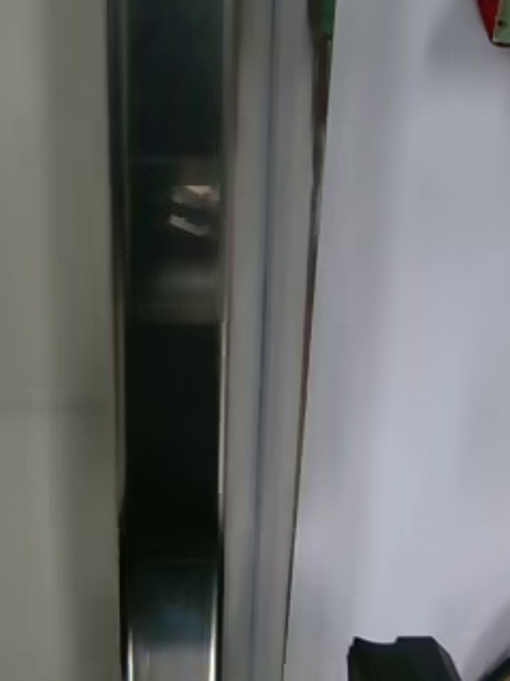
Give the depth of the point at (491, 13) relative to the camera. Answer: Estimated at 10.0 cm.
Quick check: how far is the point at (97, 391) from the point at (88, 477)? Answer: Looks like 1.4 cm.
In the actual world, the point at (56, 581) is how far from the point at (82, 351)? Answer: Looks like 3.8 cm.
What's the range from the camera to the point at (97, 391)? Answer: Approximately 11.7 cm.
does the point at (417, 549) sit further than 30 cm away from the lens Answer: Nope
